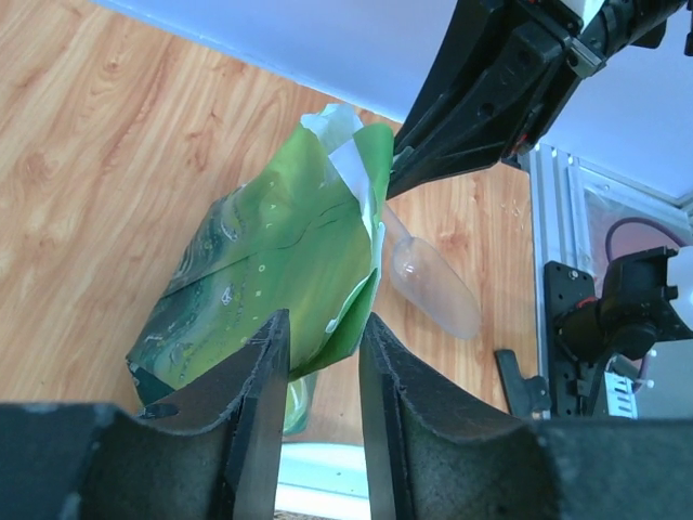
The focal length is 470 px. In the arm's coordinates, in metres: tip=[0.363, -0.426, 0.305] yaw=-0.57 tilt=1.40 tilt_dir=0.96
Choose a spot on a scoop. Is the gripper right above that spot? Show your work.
Scoop: at (429, 284)
Where the gripper would land: (235, 445)
Error right in the picture ≈ 0.195 m
Error up in the picture ≈ 0.179 m
Picture right, in the arm's axes = (cos(yaw), sin(yaw)) = (cos(-0.57), sin(-0.57)) = (0.842, -0.540)
Picture up, in the arm's axes = (-sin(yaw), cos(yaw)) = (0.540, 0.842)
Move = error right × picture right + error up × picture up = 0.195 × (0.842, -0.540) + 0.179 × (0.540, 0.842) = (0.261, 0.045) m
Target = tip + move = (0.363, -0.426) + (0.261, 0.045) = (0.624, -0.381) m
Length of the move = √(0.261² + 0.045²) = 0.265 m
Lined up (within 0.02 m)? 0.265 ≥ 0.02, so no
